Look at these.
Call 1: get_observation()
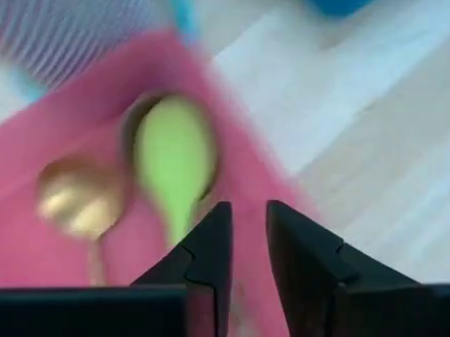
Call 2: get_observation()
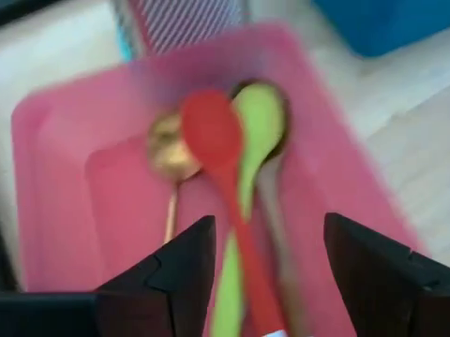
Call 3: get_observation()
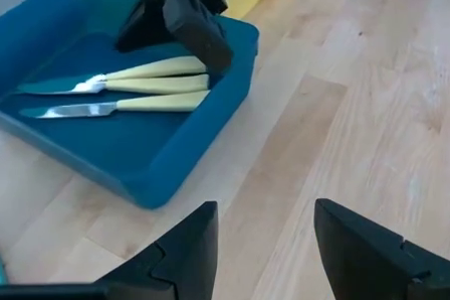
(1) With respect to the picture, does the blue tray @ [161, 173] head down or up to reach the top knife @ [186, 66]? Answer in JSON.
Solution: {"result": "up"}
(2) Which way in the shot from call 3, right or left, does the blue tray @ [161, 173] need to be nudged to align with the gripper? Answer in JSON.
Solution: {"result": "right"}
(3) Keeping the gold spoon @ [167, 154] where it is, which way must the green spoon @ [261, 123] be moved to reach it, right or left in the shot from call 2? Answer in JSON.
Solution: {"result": "left"}
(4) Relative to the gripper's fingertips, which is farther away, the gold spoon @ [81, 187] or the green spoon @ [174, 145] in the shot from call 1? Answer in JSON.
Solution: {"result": "gold spoon"}
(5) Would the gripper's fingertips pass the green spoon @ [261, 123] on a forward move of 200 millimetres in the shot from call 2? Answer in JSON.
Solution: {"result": true}
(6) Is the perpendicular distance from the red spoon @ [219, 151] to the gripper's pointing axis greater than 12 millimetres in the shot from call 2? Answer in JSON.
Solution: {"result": true}
